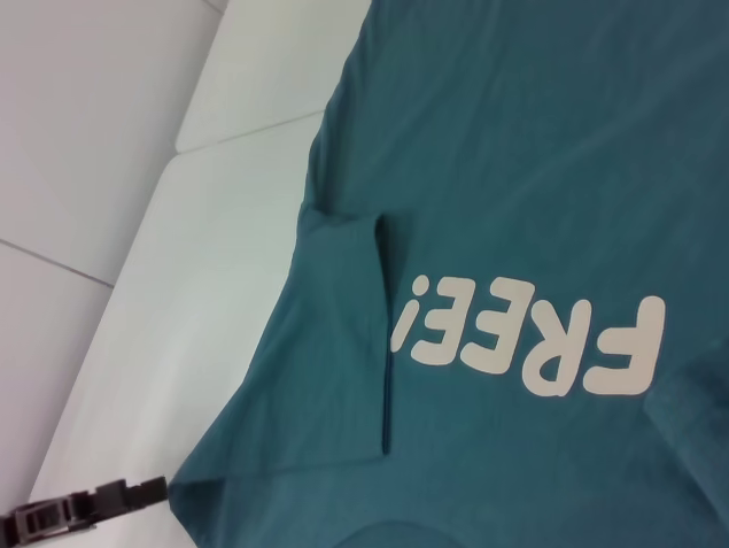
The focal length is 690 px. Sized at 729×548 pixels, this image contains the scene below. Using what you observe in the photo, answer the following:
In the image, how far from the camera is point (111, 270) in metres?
0.867

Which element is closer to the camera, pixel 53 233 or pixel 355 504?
pixel 355 504

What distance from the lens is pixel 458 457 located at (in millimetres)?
366

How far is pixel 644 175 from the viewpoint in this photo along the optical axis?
34.9 centimetres

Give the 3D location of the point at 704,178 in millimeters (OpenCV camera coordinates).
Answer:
(158, -44, 324)

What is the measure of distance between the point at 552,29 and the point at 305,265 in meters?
0.236

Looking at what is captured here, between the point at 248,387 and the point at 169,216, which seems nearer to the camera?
the point at 248,387

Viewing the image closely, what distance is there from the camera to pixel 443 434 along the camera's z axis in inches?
14.94

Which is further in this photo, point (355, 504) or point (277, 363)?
point (277, 363)

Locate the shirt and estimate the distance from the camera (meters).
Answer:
(513,137), 0.430 meters

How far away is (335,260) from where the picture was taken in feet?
1.652

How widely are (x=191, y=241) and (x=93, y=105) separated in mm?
241

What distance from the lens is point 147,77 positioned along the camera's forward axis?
0.876 m

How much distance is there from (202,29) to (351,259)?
1.862 feet

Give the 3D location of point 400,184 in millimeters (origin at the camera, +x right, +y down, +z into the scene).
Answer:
(25, -64, 496)

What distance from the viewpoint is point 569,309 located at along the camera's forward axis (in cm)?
35.1

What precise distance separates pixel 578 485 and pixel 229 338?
1.175ft

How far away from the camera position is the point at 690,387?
25.8 cm
